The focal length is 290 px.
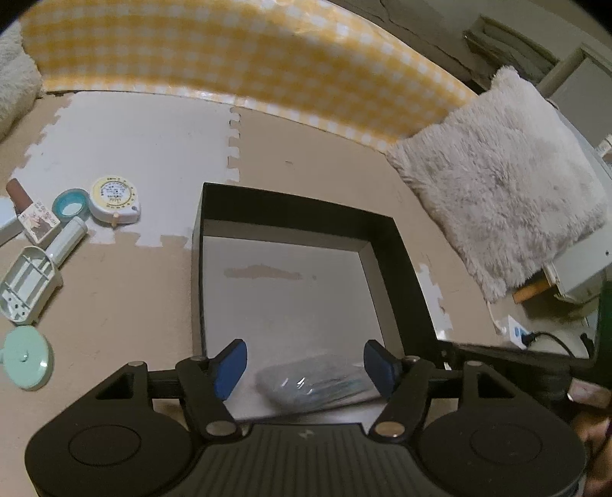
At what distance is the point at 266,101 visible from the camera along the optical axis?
0.419 m

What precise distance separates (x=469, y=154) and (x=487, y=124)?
0.241ft

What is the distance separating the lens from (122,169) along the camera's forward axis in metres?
0.258

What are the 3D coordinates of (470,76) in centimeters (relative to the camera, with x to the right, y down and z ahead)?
(108.9, -133.1, 128.0)

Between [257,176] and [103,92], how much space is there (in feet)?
1.056

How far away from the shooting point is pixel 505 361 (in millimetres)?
131

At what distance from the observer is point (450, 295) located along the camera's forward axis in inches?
15.81

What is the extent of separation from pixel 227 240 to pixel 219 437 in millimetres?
233

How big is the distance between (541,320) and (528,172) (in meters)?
0.482

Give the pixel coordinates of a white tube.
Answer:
(69, 239)

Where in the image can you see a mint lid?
(27, 358)

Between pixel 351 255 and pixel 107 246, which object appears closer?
pixel 107 246

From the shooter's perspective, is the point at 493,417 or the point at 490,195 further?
the point at 490,195

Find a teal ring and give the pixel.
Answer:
(71,205)

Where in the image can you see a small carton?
(40,222)

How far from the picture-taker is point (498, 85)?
1.210 ft

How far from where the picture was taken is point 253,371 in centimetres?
22.1

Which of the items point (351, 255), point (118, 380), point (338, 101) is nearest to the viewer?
point (118, 380)

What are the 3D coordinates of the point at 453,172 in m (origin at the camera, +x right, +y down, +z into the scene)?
(0.263, -0.189, 0.433)

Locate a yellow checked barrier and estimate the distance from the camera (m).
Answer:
[249, 65], 0.338 m

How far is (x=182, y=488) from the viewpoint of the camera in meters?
0.040

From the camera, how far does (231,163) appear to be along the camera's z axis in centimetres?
33.3

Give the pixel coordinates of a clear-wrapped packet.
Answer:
(318, 384)
